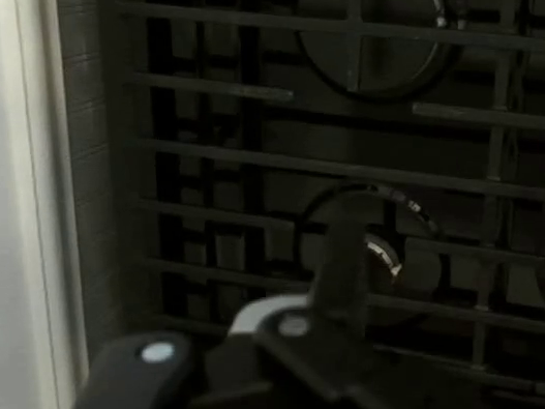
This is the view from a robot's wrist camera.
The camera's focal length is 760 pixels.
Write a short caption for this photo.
Robot gripper over dark stovetop grates

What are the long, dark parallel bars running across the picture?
Black grates, likely on a stovetop

Could you estimate how far pixel (393, 176) is from the camera? No need to be exact. Tell me briefly.
Pixel (393, 176) is at a depth of 0.53 metres.

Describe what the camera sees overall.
The view is dim and shows a dark surface covered by black bars, with round ring shapes beneath them. A blurry dark gripper reaches in from the bottom, and a pale, light-coloured edge runs down the left side.

Estimate depth: pixel (129, 282). No need to be exact. Tell me briefly.
Pixel (129, 282) is at a depth of 0.67 metres.

I'd like the distance from the camera to the black grates at pixel (356, 29). No need to be exact. Answer in a sentence.
In this image, the depth of the black grates at pixel (356, 29) is roughly 0.51 metres.

